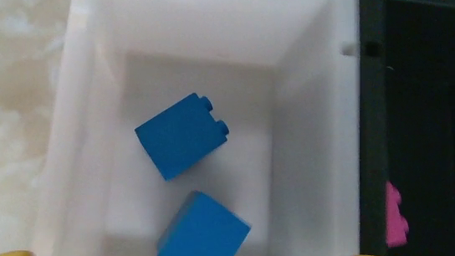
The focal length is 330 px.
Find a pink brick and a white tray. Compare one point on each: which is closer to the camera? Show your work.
Pink brick: pixel (396, 215), depth ≈ 17.2 cm
White tray: pixel (64, 157), depth ≈ 12.3 cm
Depths: 12.3 < 17.2
Closer: white tray
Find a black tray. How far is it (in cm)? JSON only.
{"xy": [420, 98], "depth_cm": 21.8}
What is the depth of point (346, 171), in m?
0.129
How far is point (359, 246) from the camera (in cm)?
12.5
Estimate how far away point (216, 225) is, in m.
0.166
